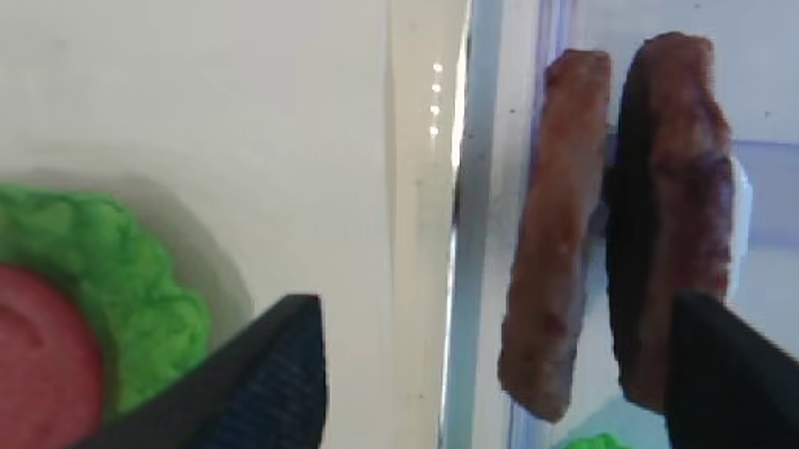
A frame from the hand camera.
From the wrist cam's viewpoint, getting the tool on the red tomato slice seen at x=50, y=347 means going down.
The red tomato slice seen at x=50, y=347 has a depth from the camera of 22 centimeters.
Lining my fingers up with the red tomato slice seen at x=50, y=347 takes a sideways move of 13 centimeters to the left.
